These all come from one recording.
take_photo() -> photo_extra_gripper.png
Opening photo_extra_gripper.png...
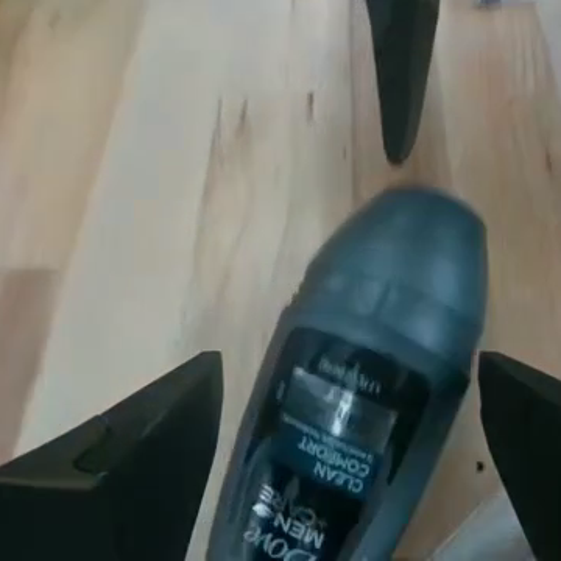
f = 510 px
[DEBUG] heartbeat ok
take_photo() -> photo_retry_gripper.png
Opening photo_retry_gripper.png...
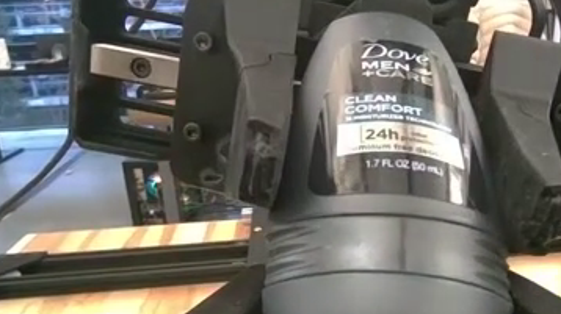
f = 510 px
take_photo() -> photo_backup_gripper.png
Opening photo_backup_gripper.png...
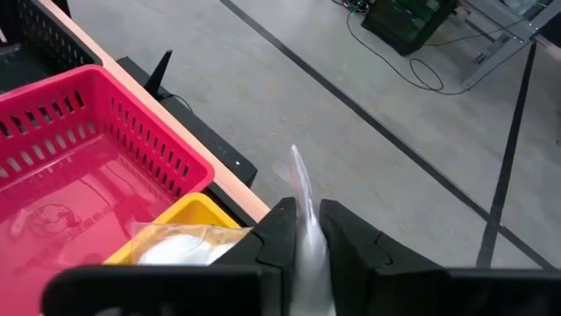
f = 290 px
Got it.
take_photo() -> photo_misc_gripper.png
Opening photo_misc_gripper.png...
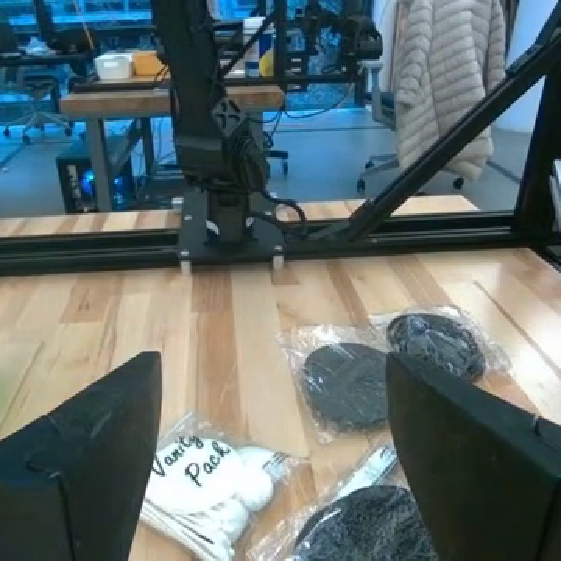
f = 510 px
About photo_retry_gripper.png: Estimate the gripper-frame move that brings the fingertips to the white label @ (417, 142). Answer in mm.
Right: 5 mm; up: 33 mm; back: 6 mm

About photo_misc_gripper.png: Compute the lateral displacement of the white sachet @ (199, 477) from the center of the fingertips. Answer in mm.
Left: 32 mm

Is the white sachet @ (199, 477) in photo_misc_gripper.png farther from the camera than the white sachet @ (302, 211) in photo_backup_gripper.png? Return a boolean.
True

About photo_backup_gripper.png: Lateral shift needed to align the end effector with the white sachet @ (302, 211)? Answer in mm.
Left: 3 mm

